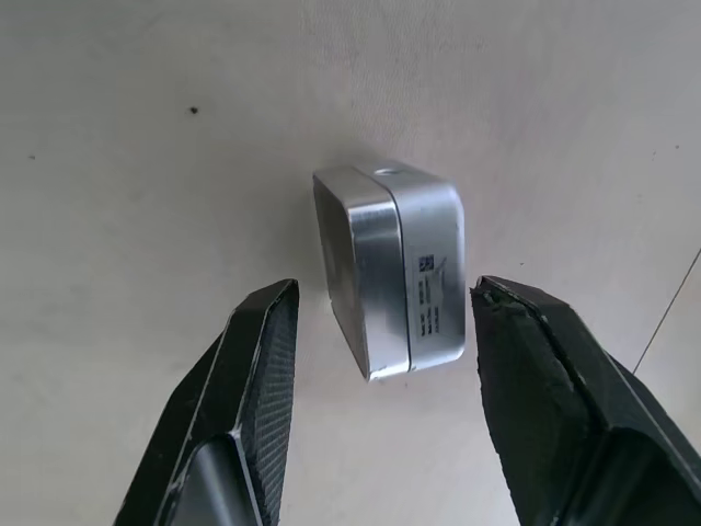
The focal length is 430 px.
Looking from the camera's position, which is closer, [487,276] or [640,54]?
[487,276]

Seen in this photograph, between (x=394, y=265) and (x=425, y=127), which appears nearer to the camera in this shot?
(x=394, y=265)

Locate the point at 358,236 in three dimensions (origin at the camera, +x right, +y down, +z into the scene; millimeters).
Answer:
(3, -5, 82)

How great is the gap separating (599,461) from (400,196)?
0.173ft

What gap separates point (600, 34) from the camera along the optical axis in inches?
4.62

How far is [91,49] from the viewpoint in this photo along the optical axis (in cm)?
8.9

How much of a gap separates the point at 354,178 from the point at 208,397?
0.057 meters

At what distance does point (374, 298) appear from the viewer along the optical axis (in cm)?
8.5

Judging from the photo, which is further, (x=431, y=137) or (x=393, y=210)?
(x=431, y=137)

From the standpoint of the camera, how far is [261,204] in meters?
0.110

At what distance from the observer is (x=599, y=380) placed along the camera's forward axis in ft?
0.200

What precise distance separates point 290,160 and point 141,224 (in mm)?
39

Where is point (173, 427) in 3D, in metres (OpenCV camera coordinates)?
(-0.024, 0.023, 0.060)

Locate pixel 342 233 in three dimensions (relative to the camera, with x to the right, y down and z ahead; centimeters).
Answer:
(-0.1, -0.6, 8.9)

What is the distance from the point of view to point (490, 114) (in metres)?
0.118

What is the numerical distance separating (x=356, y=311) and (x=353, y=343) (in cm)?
1.5

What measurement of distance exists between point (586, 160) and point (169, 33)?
0.386ft

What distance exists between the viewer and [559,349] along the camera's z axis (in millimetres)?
66

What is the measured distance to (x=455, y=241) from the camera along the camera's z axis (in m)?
0.085

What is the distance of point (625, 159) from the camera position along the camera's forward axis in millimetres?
133

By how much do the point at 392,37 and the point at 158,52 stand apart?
0.178 feet
